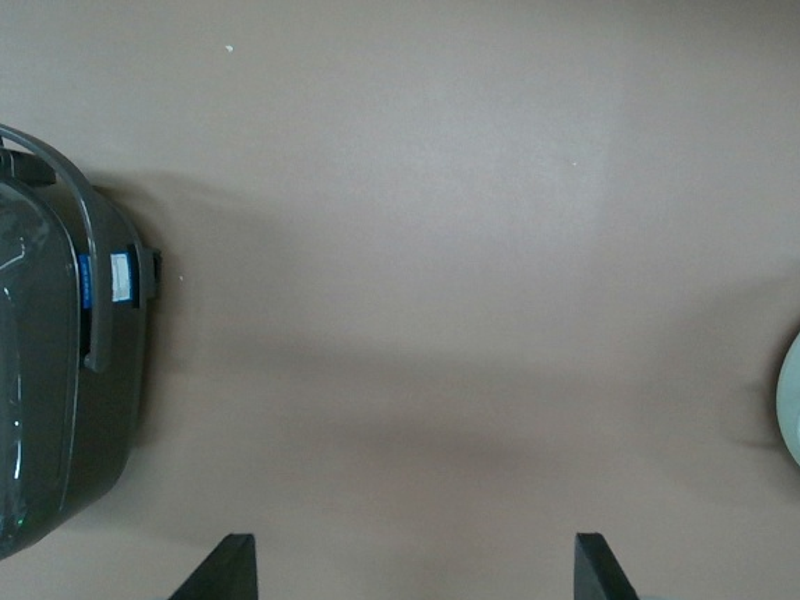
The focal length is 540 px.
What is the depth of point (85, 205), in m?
0.439
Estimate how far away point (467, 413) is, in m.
0.606
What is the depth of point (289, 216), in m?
0.576
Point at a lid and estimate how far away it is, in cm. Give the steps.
Position in the image: (38, 279)
Edge pixels: (39, 200), (39, 533)
Size in pixels = 533 - 200 = 333 px
Physical size ≈ 28.8 cm
Depth = focal length * physical size / size in pixels = 540 * 28.8 / 333 = 46.7 cm
